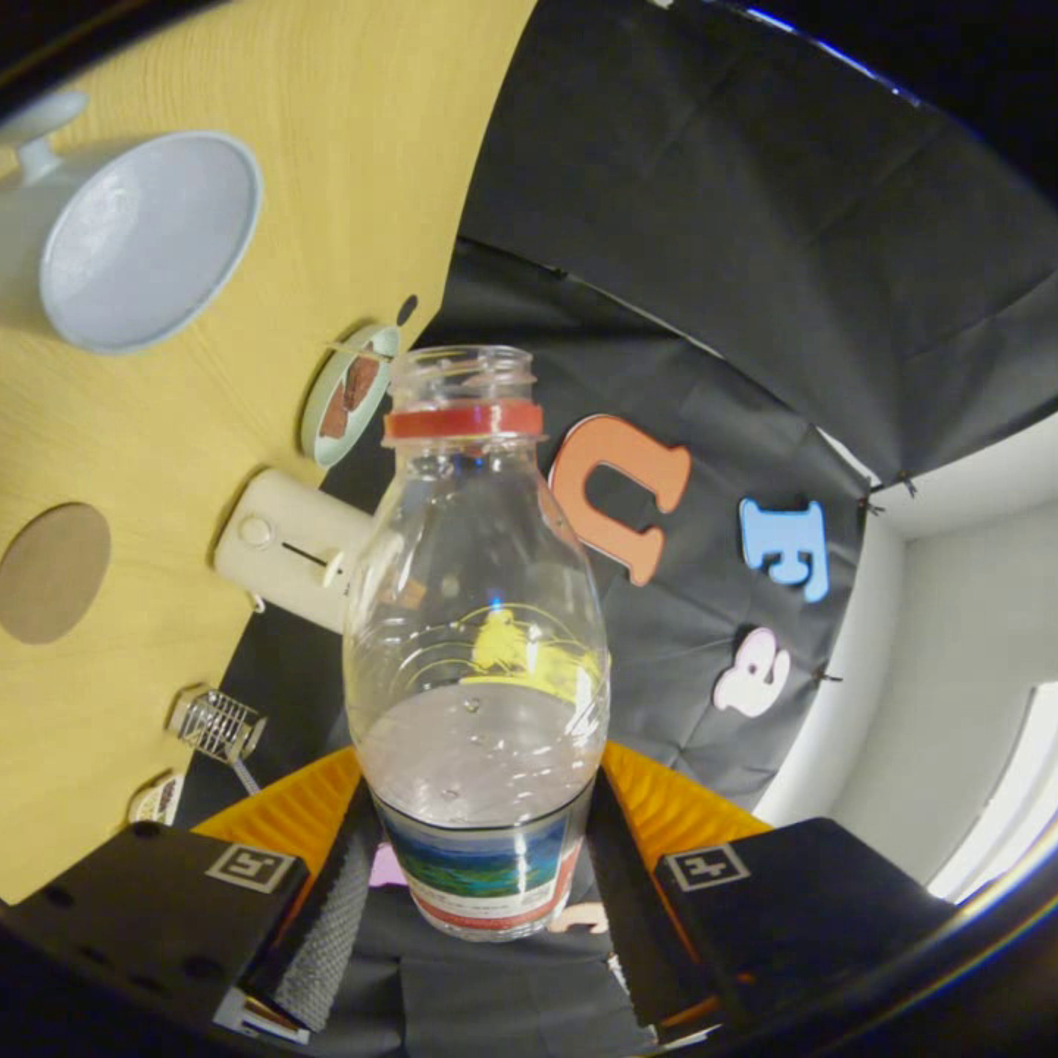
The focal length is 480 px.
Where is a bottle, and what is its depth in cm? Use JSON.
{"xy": [476, 632], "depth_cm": 8.8}
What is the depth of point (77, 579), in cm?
22.7
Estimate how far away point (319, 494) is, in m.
0.445
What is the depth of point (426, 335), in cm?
83.8
